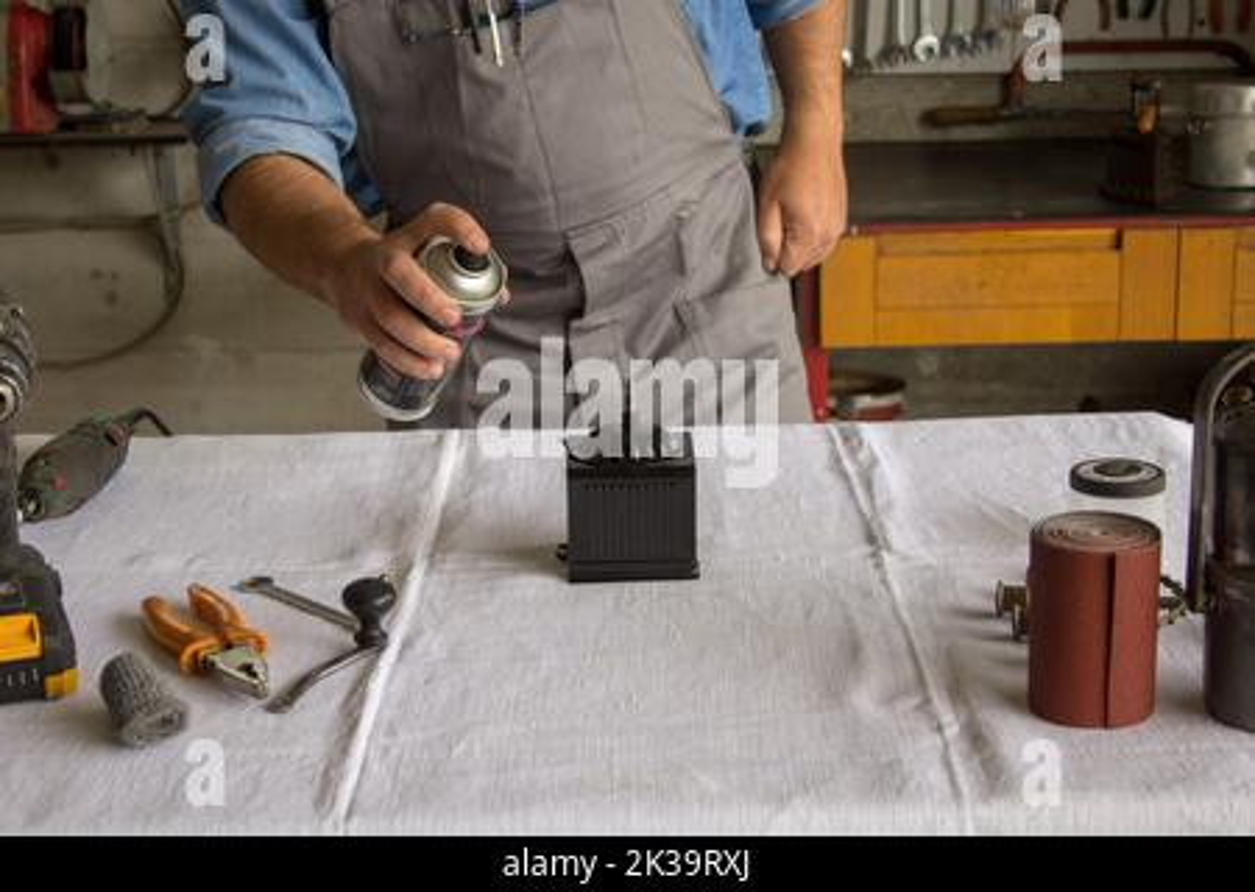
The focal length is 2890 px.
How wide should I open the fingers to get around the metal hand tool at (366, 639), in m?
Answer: Close to 0.039 metres.
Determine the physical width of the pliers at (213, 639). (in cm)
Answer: I'd put it at 5.0 centimetres.
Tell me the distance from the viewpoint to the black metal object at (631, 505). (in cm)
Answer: The camera is 192.4 centimetres from the black metal object at (631, 505).
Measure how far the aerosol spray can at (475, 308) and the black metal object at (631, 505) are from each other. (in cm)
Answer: I get 19.5 centimetres.
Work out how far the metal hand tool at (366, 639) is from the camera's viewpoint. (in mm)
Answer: Close to 1833 millimetres.
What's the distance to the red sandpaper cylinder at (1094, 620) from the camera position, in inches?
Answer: It's roughly 65.6 inches from the lens.
